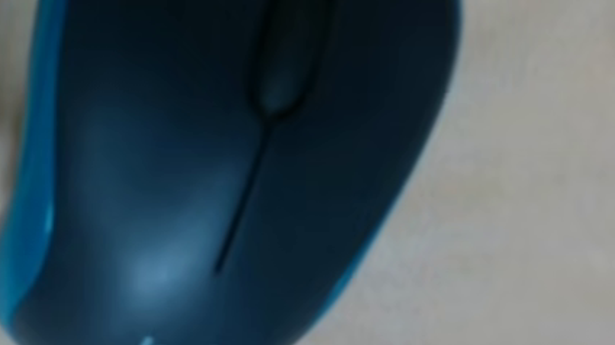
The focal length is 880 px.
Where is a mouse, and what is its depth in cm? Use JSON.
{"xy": [245, 44], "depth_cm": 10.6}
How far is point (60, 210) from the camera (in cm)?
11.2
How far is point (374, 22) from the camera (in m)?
0.111
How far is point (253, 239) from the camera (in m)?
0.115
